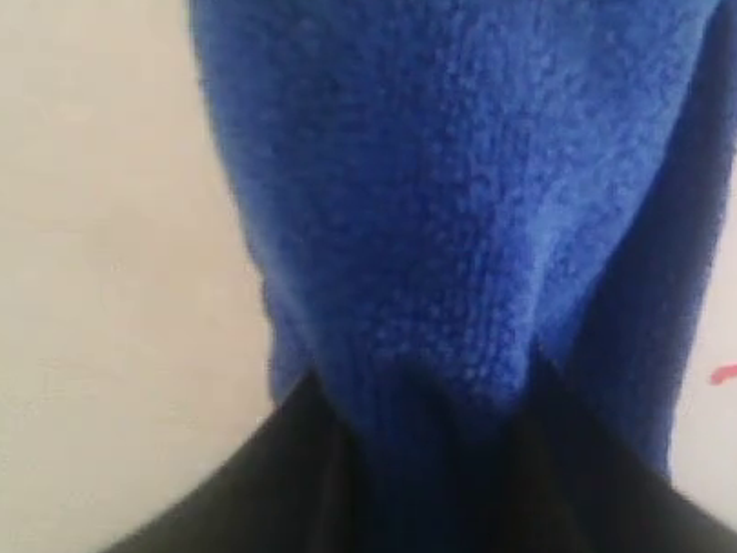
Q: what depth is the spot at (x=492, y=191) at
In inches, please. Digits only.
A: 3.9
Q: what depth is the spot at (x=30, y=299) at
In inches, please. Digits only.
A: 7.4
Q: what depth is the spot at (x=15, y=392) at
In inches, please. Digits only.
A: 7.6
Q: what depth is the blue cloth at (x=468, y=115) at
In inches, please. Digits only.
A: 3.8
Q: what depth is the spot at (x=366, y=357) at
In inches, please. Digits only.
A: 4.0
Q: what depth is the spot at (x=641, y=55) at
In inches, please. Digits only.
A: 4.0
